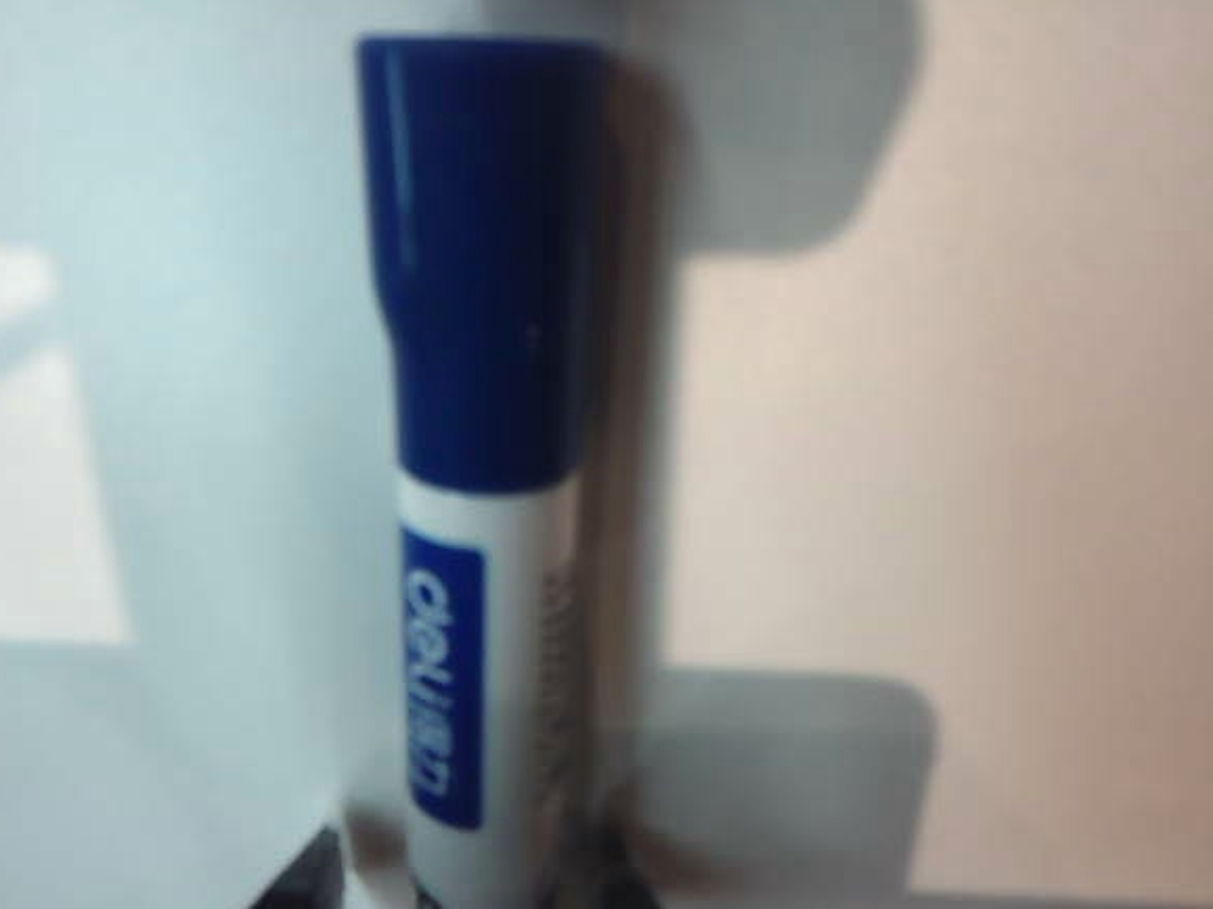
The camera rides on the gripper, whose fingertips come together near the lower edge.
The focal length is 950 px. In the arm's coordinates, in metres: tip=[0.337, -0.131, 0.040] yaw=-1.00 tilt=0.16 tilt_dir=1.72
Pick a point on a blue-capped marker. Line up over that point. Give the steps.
Blue-capped marker: pixel (482, 505)
Spot straight below the gripper: (467, 865)
Offset right in the image ~ 0.003 m
Offset up in the image ~ 0.041 m
Image right, in the arm's axes = (cos(yaw), sin(yaw)) = (cos(-1.00), sin(-1.00)) = (0.540, -0.841)
Image up, in the arm's axes = (-sin(yaw), cos(yaw)) = (0.841, 0.540)
Move = offset right * image right + offset up * image up = 0.003 * (0.540, -0.841) + 0.041 * (0.841, 0.540) = (0.036, 0.020) m
Target = tip + move = (0.337, -0.131) + (0.036, 0.020) = (0.373, -0.111) m
Distance to move = sqrt(0.036**2 + 0.020**2) = 0.041 m
Lined up already (within 0.02 m)? 0.041 >= 0.02, so no
